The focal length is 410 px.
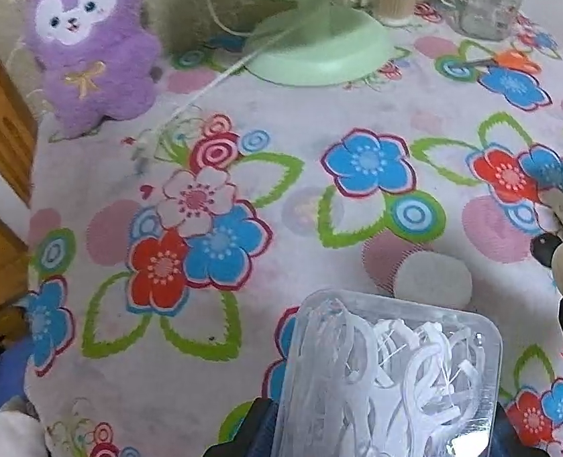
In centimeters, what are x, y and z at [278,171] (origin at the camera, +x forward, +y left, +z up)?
(35.2, 0.4, 4.9)

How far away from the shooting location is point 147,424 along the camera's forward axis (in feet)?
0.801

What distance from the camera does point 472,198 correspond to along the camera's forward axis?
313mm

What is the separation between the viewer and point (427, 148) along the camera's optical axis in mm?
350

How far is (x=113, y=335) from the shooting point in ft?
0.936

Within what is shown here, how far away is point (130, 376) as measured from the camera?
265 mm

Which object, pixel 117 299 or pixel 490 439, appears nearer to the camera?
pixel 490 439

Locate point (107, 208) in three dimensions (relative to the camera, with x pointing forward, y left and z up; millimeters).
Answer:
(357, 162, 23)

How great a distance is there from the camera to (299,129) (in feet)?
1.244

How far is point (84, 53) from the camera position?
13.92 inches

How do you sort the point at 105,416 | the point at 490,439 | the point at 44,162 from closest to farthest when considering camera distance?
the point at 490,439 → the point at 105,416 → the point at 44,162

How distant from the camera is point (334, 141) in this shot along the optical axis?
36.5 cm

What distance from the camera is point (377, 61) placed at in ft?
1.399

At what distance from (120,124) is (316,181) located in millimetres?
243

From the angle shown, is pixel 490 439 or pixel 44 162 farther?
pixel 44 162

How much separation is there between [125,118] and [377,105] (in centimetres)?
27.0

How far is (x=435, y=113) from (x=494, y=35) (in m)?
0.200

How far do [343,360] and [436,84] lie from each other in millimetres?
386

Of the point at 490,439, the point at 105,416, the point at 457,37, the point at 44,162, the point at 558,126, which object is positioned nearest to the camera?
the point at 490,439

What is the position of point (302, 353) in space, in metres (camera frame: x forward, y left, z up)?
(0.112, -0.006, -0.035)

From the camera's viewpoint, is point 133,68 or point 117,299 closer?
point 117,299

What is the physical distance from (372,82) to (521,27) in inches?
11.92

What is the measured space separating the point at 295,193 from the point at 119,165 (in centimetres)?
18.6
